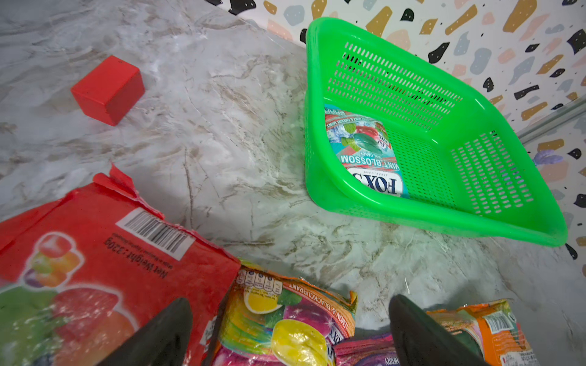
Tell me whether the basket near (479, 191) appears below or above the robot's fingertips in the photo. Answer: above
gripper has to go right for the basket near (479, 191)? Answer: yes
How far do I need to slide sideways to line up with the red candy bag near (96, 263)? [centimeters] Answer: left: 11.2 centimeters
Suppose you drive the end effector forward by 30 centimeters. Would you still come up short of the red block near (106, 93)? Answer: no
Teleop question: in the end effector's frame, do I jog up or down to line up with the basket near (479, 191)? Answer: down
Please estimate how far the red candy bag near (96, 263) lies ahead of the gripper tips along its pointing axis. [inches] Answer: 1.0 inches
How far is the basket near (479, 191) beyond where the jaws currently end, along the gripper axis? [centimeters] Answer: 23.9 centimeters
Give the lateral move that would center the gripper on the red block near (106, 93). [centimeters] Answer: left: 16.8 centimeters
